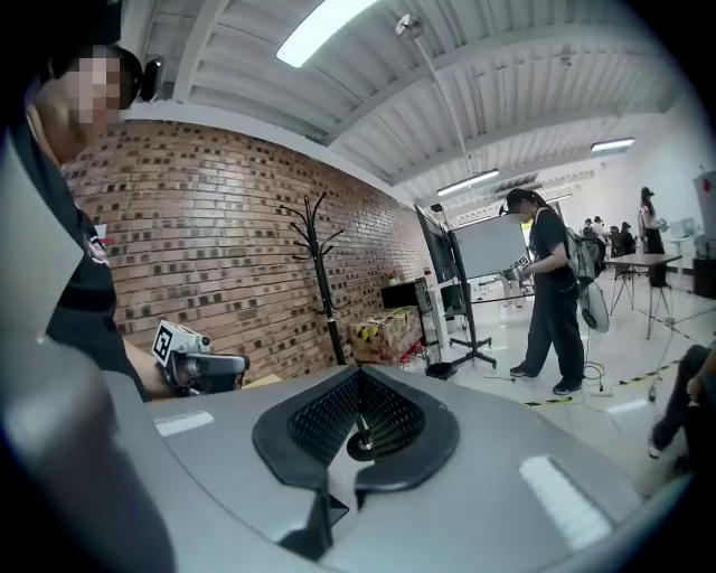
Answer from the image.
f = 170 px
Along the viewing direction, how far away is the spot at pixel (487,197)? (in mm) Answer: 3894 millimetres.
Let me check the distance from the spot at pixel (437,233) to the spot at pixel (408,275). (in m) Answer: 1.082 metres.
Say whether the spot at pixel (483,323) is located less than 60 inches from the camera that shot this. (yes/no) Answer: No.
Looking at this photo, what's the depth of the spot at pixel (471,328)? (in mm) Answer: 1625 millimetres.
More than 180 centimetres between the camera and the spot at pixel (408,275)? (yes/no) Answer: Yes.
